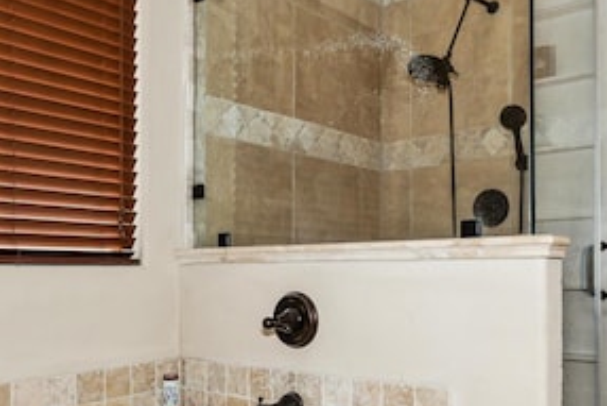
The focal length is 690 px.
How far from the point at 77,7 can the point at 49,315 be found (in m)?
0.92

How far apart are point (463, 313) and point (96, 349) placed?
1.11 meters

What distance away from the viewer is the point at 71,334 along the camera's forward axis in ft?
6.53

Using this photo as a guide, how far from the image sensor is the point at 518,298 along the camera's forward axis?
62.2 inches

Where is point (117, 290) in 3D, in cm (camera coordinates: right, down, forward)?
(-58, 28, 214)

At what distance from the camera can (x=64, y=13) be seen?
6.81 ft

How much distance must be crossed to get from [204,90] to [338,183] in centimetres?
58

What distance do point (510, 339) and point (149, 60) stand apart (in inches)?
57.1

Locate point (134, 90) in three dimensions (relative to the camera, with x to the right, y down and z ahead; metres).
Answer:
(-0.54, -0.35, 2.25)

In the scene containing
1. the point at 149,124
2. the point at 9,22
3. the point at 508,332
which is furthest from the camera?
the point at 149,124

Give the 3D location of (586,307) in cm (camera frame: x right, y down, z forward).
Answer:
(77, 29, 184)

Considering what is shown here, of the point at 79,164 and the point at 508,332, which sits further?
the point at 79,164

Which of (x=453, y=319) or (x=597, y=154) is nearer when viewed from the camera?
(x=453, y=319)

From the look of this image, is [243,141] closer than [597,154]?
No

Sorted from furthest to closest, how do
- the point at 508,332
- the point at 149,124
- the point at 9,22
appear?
the point at 149,124, the point at 9,22, the point at 508,332

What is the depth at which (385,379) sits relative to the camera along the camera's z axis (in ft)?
5.88

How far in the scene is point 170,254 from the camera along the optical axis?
2.32m

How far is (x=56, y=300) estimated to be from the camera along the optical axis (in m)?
1.96

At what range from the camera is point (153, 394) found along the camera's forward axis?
7.24ft

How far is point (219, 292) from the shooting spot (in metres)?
2.22

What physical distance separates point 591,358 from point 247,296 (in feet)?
3.34

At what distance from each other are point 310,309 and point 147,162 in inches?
29.6

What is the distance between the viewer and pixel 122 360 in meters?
2.13
